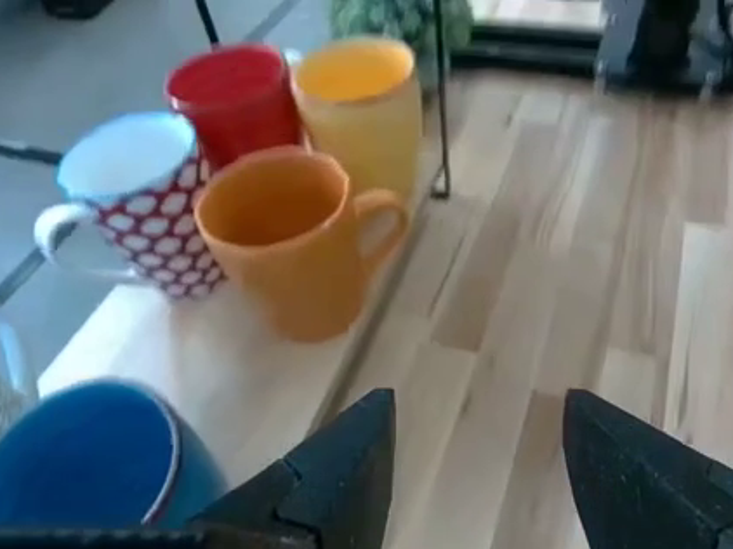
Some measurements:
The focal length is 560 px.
**What left/right and up/down correction puts the red mug at x=230, y=85 dead ahead of the jaws?
(A) left 16 centimeters, up 8 centimeters
(B) right 16 centimeters, up 8 centimeters
(C) left 16 centimeters, down 8 centimeters
(D) right 16 centimeters, down 8 centimeters**
A

**What left/right and up/down correction puts the red-patterned white mug at x=132, y=171 dead ahead of the jaws?
(A) left 19 centimeters, up 2 centimeters
(B) right 19 centimeters, up 2 centimeters
(C) right 19 centimeters, down 2 centimeters
(D) left 19 centimeters, down 2 centimeters**
A

**What left/right and up/down correction puts the blue mug at x=98, y=463 dead ahead of the jaws?
(A) right 17 centimeters, down 10 centimeters
(B) right 17 centimeters, up 10 centimeters
(C) left 17 centimeters, down 10 centimeters
(D) left 17 centimeters, up 10 centimeters**
C

**how far till the fingertips are even with the red-patterned white mug at x=132, y=171
(A) 24 centimeters
(B) 12 centimeters**
A

**Distance the end effector must still advance to come level with the red mug at x=230, y=85?
(A) 35 centimeters
(B) 72 centimeters**
A

